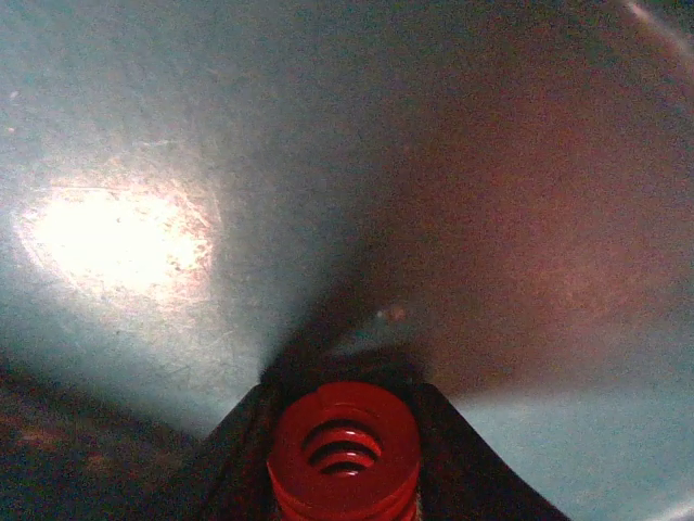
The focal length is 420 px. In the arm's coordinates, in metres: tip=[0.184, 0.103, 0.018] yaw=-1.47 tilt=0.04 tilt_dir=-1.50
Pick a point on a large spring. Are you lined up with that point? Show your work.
Large spring: pixel (345, 445)
Where the gripper would land: (347, 403)
Error right in the image ~ -0.001 m
Error up in the image ~ -0.001 m
Image right, in the arm's axes = (cos(yaw), sin(yaw)) = (cos(-1.47), sin(-1.47)) = (0.101, -0.995)
Image up, in the arm's axes = (-sin(yaw), cos(yaw)) = (0.995, 0.101)
Move = error right * image right + error up * image up = -0.001 * (0.101, -0.995) + (-0.001) * (0.995, 0.101) = (-0.001, 0.001) m
Target = tip + move = (0.184, 0.103) + (-0.001, 0.001) = (0.183, 0.104) m
Distance to move = sqrt((-0.001)**2 + 0.001**2) = 0.001 m
Lined up (within 0.02 m)? 0.001 < 0.02, so yes
